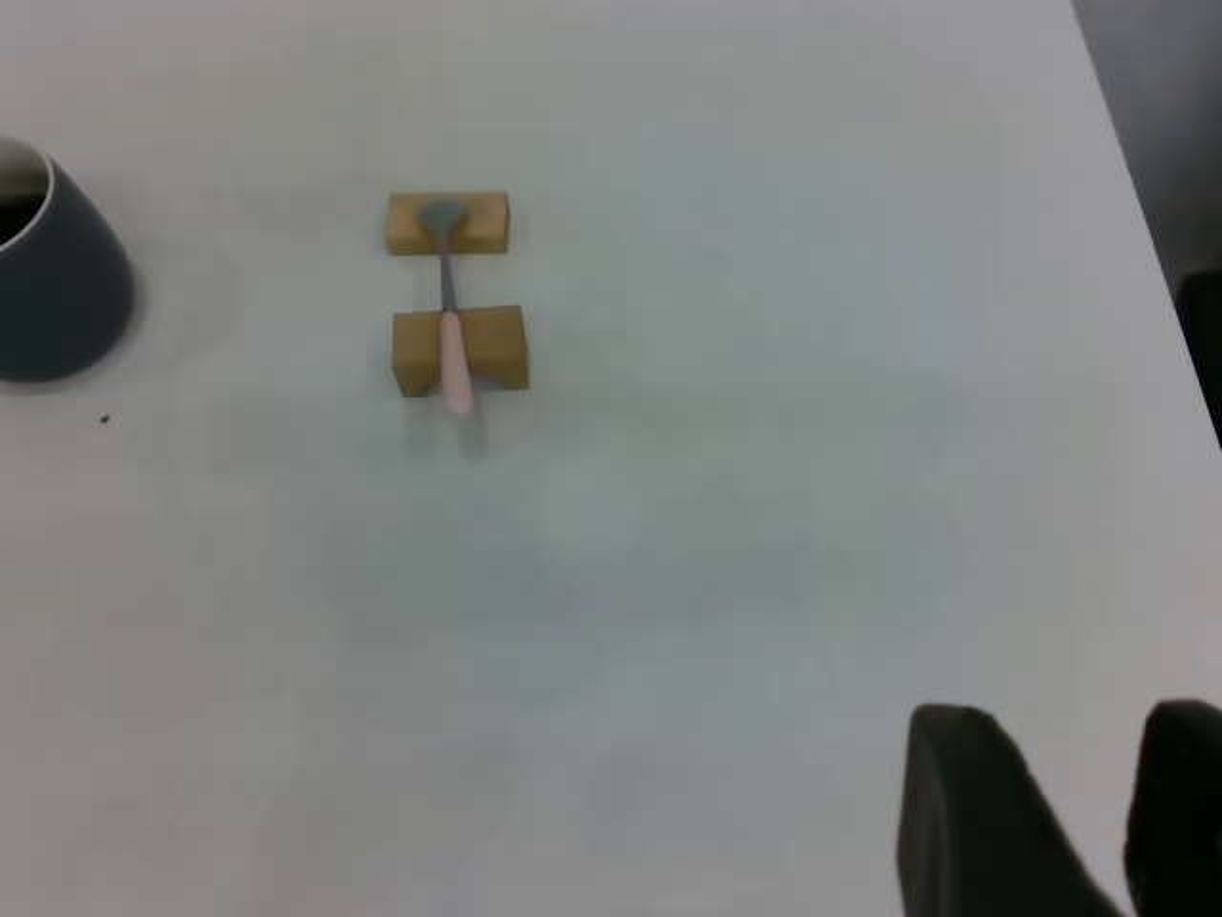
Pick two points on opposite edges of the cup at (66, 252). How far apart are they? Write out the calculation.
Real span ≈ 9.7 cm
Endpoints: (66, 174), (66, 375)
Apparent span = 375 − 174 = 201 px
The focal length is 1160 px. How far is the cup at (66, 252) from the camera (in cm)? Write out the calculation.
Depth = focal length × real span ÷ apparent span = 1160 × 9.7 ÷ 201 = 56.0 cm
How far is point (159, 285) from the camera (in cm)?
59.9
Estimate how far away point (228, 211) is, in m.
0.625
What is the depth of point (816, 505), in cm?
53.3
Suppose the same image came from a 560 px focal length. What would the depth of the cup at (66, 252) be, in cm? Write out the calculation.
Depth = focal length × real span ÷ apparent span = 560 × 9.7 ÷ 201 = 27.0 cm
